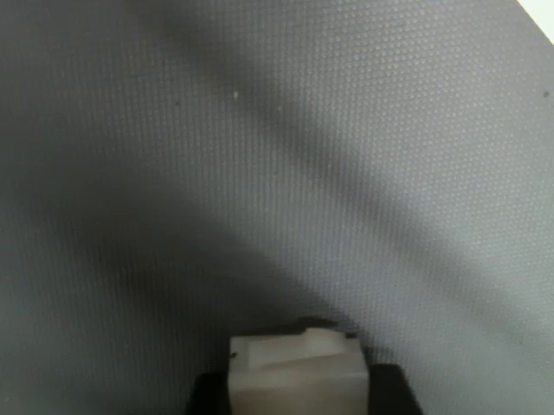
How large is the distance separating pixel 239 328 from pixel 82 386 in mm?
37

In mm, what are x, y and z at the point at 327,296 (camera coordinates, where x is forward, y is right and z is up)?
(110, 11, -19)

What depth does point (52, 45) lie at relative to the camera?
88 mm

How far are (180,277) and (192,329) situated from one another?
0.013 metres

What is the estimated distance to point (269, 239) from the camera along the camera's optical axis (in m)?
0.104

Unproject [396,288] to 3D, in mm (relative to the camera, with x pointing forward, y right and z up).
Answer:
(110, 25, -17)

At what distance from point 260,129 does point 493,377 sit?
0.078 meters

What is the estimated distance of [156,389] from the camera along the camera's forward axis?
116 mm

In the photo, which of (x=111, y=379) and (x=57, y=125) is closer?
(x=57, y=125)

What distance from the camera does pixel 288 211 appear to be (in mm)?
102

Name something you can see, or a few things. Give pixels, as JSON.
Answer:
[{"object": "white terminal", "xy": [294, 373]}]

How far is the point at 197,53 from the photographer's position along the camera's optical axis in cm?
9.0

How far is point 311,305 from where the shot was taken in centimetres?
11.0

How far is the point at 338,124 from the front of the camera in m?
0.096

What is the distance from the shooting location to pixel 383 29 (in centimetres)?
9.0

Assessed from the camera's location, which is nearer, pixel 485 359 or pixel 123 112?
pixel 123 112

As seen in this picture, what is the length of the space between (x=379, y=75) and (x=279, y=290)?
47 mm
